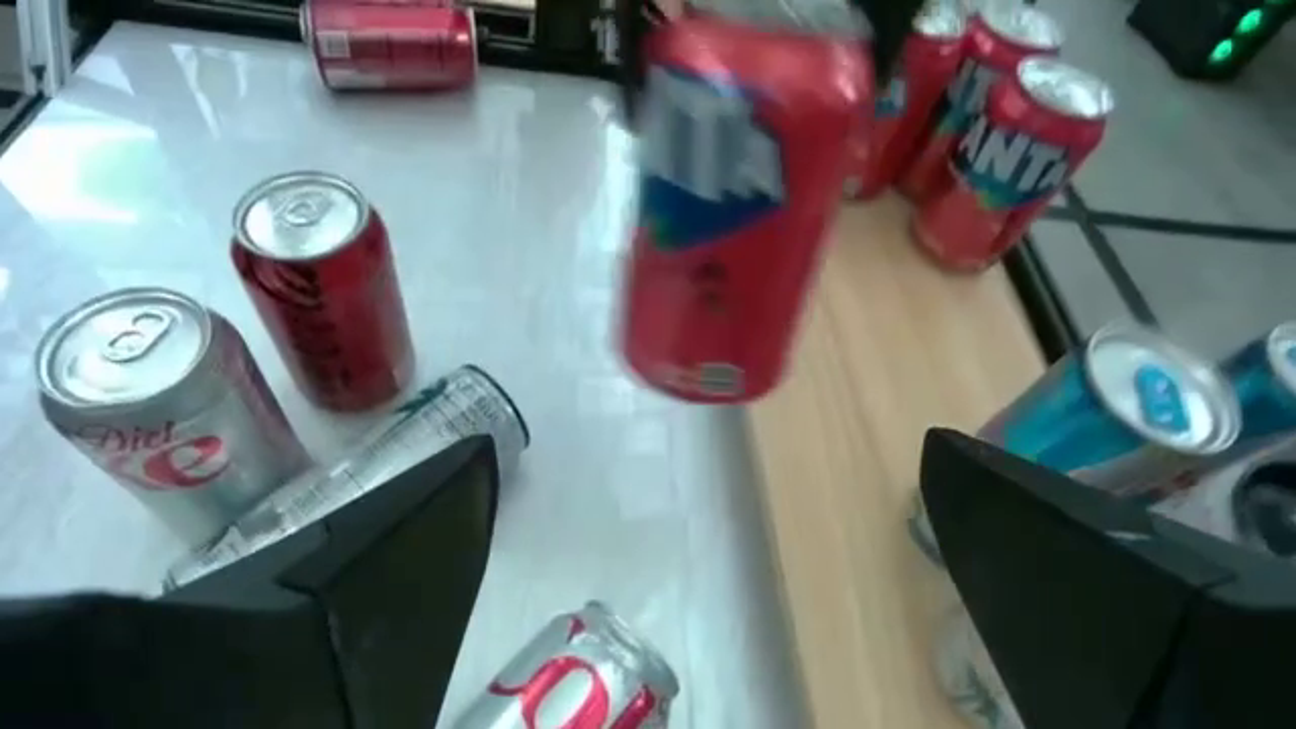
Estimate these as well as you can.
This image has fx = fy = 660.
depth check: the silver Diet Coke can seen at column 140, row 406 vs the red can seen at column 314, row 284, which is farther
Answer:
The red can
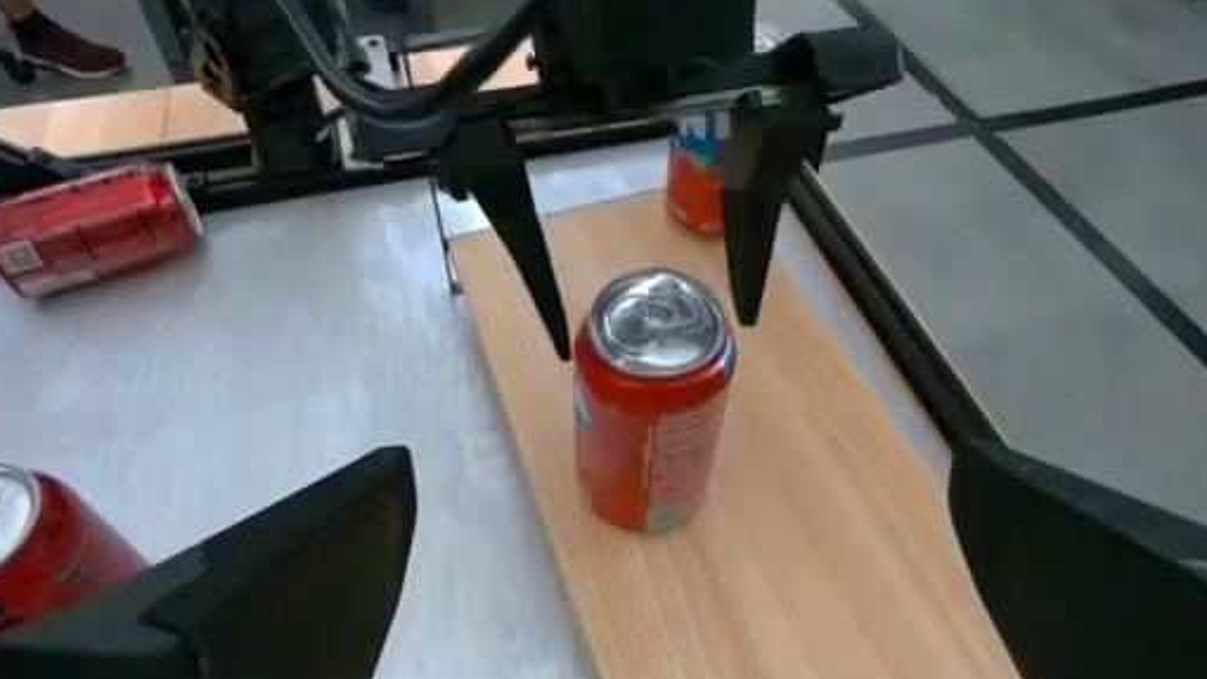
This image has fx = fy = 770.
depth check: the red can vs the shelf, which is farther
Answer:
The shelf
